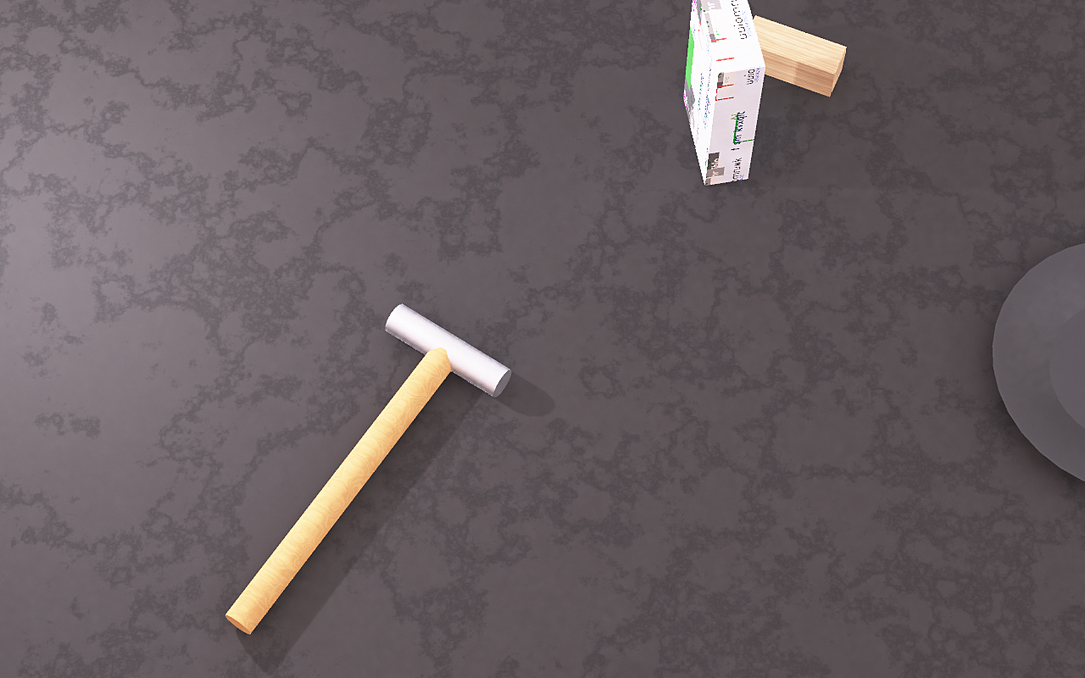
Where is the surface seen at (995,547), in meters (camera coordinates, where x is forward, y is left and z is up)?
(1.575, -0.362, -0.167)

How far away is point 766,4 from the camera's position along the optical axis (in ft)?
5.934

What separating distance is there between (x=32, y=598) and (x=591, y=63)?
67.5 centimetres

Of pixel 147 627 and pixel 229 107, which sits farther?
pixel 229 107

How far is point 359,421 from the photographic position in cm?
163.0

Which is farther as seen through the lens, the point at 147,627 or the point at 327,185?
the point at 327,185

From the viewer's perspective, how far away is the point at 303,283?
168.8cm

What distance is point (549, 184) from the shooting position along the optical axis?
172.8cm

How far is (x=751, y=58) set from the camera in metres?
1.573

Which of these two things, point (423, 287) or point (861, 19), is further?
point (861, 19)

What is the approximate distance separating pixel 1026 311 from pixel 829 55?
28.7 cm

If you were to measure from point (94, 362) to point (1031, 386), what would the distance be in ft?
2.558

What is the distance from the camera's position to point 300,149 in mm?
1747

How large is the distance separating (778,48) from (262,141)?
464 millimetres

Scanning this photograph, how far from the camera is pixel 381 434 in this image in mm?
1597

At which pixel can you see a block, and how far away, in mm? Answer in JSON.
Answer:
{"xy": [799, 56], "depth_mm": 1739}

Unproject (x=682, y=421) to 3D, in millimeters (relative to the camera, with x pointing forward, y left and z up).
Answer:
(1627, -116, -68)

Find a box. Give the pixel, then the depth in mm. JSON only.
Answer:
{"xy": [723, 87], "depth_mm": 1587}

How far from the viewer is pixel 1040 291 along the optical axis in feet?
5.442
